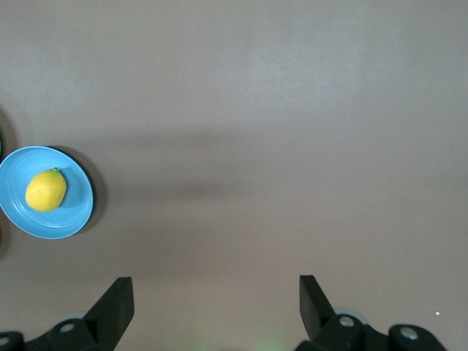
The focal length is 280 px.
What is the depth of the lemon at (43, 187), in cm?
50.8
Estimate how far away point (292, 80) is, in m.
0.527
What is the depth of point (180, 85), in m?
0.536
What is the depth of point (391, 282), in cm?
62.7
